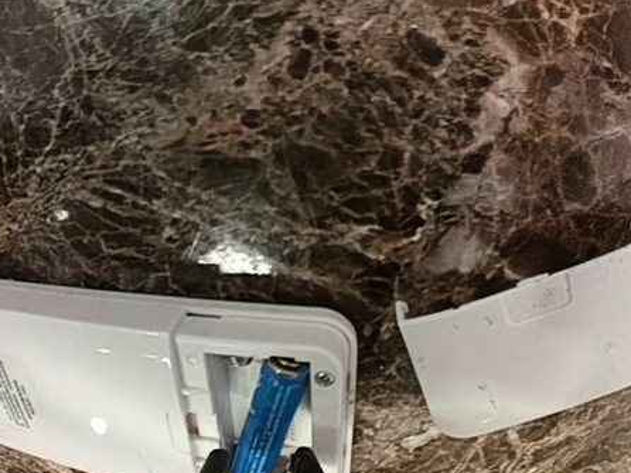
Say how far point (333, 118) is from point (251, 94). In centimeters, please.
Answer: around 1.6cm
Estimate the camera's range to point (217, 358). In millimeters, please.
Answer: around 97mm
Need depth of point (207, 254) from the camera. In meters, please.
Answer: around 0.102m
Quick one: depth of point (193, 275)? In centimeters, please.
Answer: around 10.4cm
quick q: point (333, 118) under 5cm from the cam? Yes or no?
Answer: no
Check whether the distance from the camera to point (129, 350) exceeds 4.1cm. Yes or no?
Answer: yes
